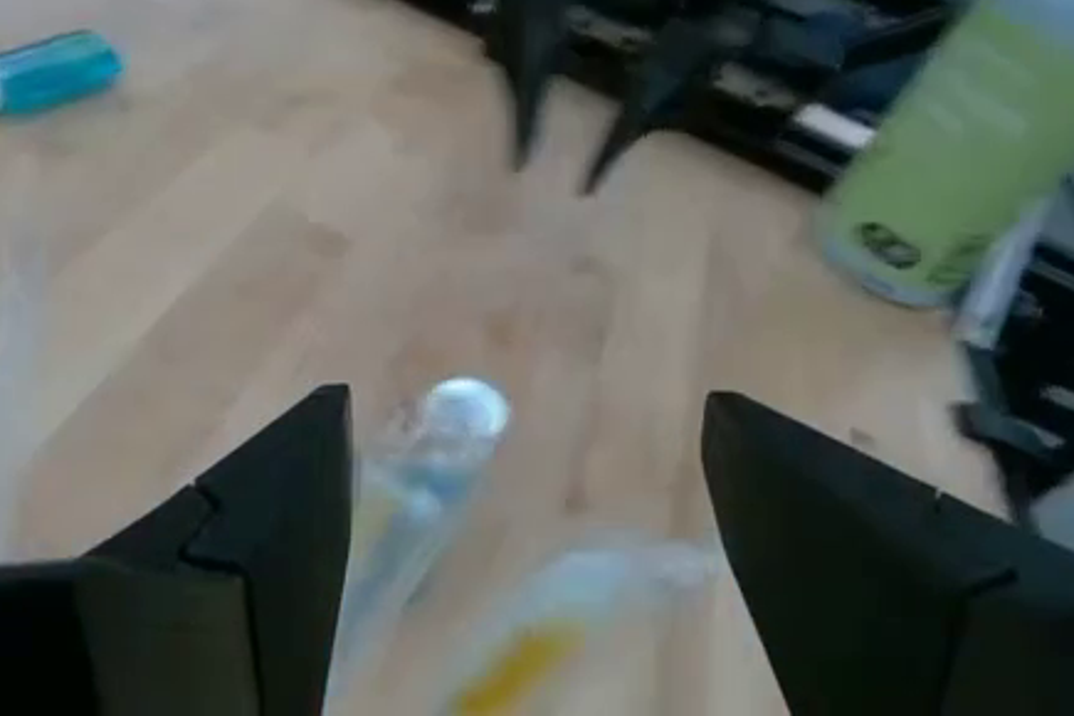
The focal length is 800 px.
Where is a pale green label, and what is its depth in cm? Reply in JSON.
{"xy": [1013, 102], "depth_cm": 45.7}
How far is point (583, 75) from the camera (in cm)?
63.4
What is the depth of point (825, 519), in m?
0.075
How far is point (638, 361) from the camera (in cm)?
42.0
